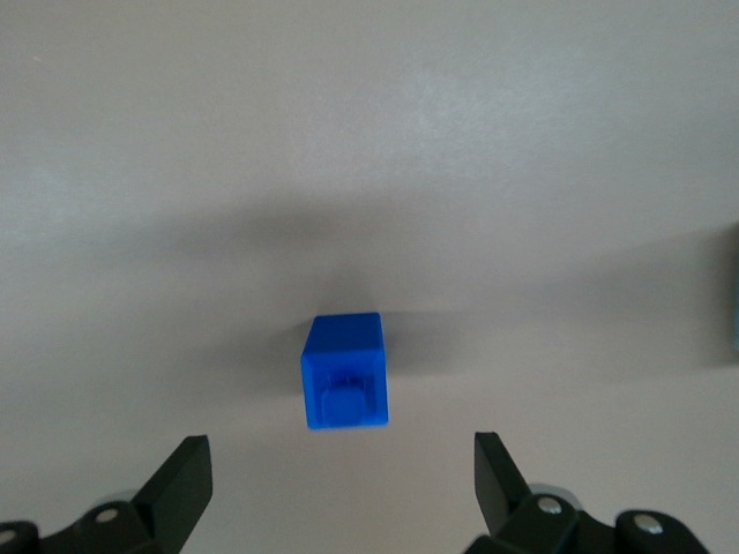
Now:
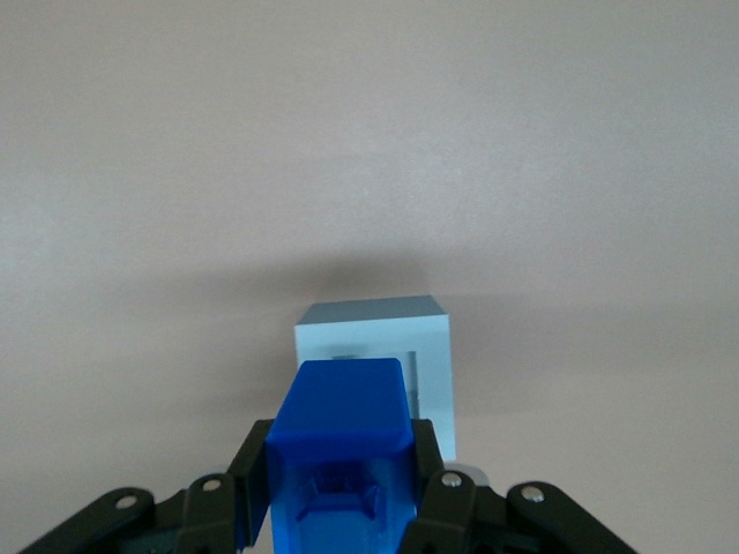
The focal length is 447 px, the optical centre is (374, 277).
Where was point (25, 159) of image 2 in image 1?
[415, 61]
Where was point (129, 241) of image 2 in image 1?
[535, 160]
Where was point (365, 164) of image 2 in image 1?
out of view
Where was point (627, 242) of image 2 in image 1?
out of view
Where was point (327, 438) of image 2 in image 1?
moved
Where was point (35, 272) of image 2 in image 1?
[419, 203]
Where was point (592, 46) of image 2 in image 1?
out of view
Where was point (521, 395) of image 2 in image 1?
out of view
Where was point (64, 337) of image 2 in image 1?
[448, 279]
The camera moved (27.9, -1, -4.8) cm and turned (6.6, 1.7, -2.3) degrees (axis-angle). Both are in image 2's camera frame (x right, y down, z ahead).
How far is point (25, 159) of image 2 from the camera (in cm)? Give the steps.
Same point in image 1: (415, 61)
Lens distortion: small
With the camera's turn undone = (415, 61) rotated by (-6.6, -1.7, 2.3) degrees = (407, 123)
Shift in x = 407 - 25 = 382 px
Pixels from centre = 407 - 374 = 33 px
Depth = (focal length · move right - pixels from centre · move ahead) / shift = (447 · 27.9 - 33 · (-4.8)) / 382 = (12471.3 - (-158.4)) / 382 = 12629.7 / 382 = 33.1 cm
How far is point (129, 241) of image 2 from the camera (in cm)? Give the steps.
Same point in image 1: (535, 160)
Lens distortion: small
With the camera's turn undone = (535, 160) rotated by (-6.6, -1.7, 2.3) degrees = (520, 221)
Shift in x = 520 - 129 = 391 px
Pixels from centre = 520 - 374 = 146 px
Depth = (focal length · move right - pixels from centre · move ahead) / shift = (447 · 27.9 - 146 · (-4.8)) / 391 = (12471.3 - (-700.8)) / 391 = 13172.1 / 391 = 33.7 cm
